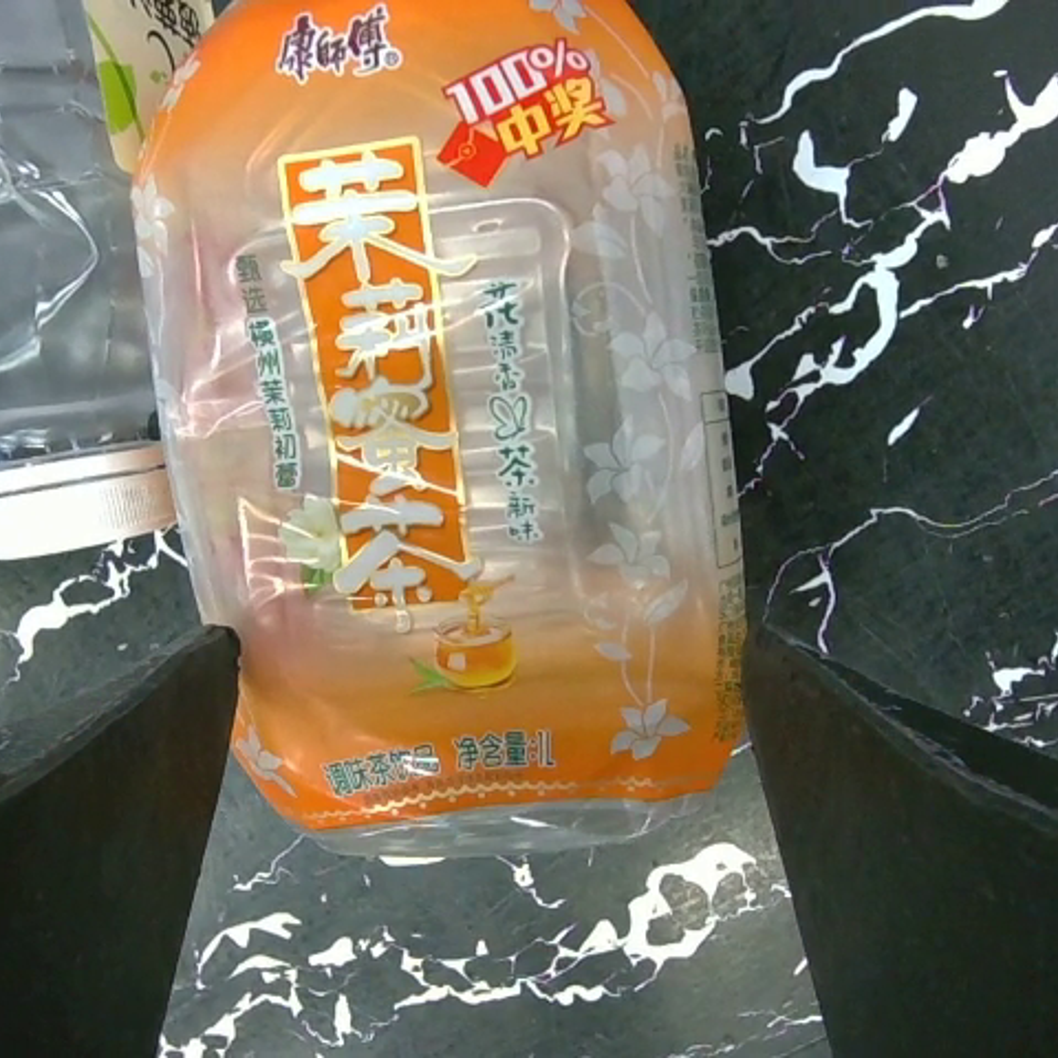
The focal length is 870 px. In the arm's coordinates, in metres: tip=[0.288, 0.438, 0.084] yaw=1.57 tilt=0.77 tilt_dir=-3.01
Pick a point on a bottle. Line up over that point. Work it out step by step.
Bottle: at (422, 225)
Where the gripper would land: (492, 650)
Offset right in the picture ≈ -0.008 m
Offset up in the picture ≈ 0.068 m
Picture right, in the arm's axes = (cos(yaw), sin(yaw)) = (cos(1.57), sin(1.57)) = (0.001, 1.000)
Picture up, in the arm's axes = (-sin(yaw), cos(yaw)) = (-1.000, 0.001)
Move = offset right * picture right + offset up * picture up = -0.008 * (0.001, 1.000) + 0.068 * (-1.000, 0.001) = (-0.068, -0.008) m
New position = tip + move = (0.288, 0.438) + (-0.068, -0.008) = (0.220, 0.430) m
Distance to move = sqrt((-0.068)^2 + (-0.008)^2) = 0.068 m
Lined up already (within 0.02 m)? 0.068 >= 0.02, so no
